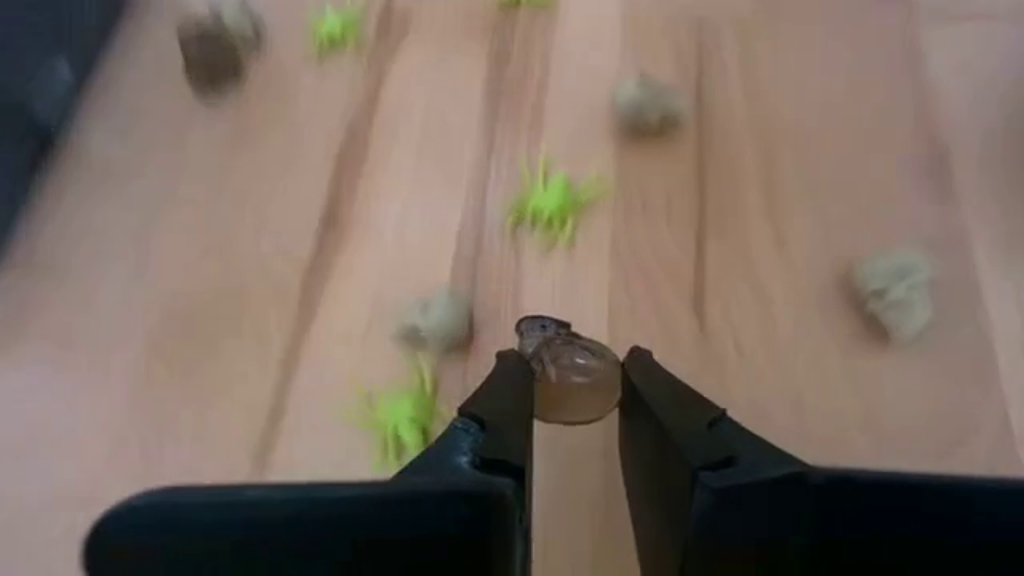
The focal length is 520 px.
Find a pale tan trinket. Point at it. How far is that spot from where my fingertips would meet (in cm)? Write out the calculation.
Where the fingertips would meet: pixel (564, 383), depth ≈ 11.0 cm
Pale tan trinket: pixel (570, 376), depth ≈ 10.0 cm
Ahead = object depth - fingertip depth = 10.0 - 11.0 = -1.0 cm
Right of the fingertips ≈ 0.0 cm
Down from the fingertips ≈ -0.3 cm
Total distance = sqrt(ahead^2 + right^2 + down^2) = sqrt((-1.0)^2 + 0.0^2 + (-0.3)^2) = 1.0 cm
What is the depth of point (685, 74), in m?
0.17
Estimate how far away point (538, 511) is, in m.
0.13
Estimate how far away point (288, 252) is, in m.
0.17
